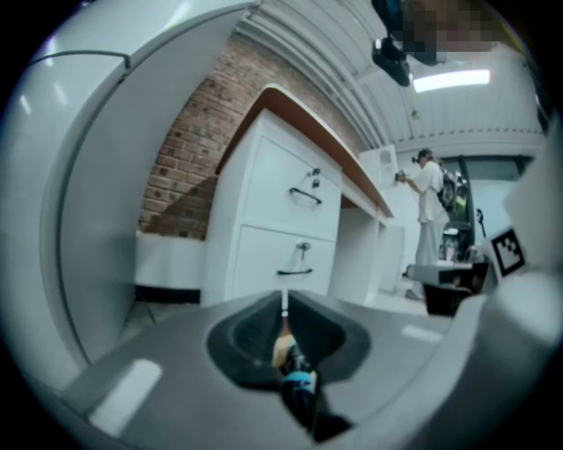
Q: how far away is the spot at pixel (x=189, y=218) from the camera in this shot
[centimeters] A rough figure will do. Return JSON.
A: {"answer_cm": 60}
Q: what is distance of the spot at pixel (x=388, y=308) to the camera
[centimeters] A rough figure will do. Return JSON.
A: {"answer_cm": 78}
Q: Can you tell how far the spot at pixel (x=171, y=299) is from the camera? [centimeters] A rough figure will do. Return JSON.
A: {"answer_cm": 48}
Q: distance from camera to the spot at pixel (x=254, y=207)? [centimeters] A rough figure will do. Return JSON.
A: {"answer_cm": 24}
Q: Estimate the camera's range to the spot at pixel (x=235, y=222). [centimeters] A rough figure will do. Return JSON.
A: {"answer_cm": 22}
Q: depth from camera for the spot at pixel (x=327, y=245)
[centimeters] A rough figure will do. Return JSON.
A: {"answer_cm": 39}
Q: Could you estimate how far the spot at pixel (x=196, y=282) is from the camera? [centimeters] A rough figure will do. Return JSON.
A: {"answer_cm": 56}
Q: Please give distance of the spot at pixel (x=388, y=308) from the spot at pixel (x=196, y=282). [centimeters] A rough figure will do. Return JSON.
A: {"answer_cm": 134}
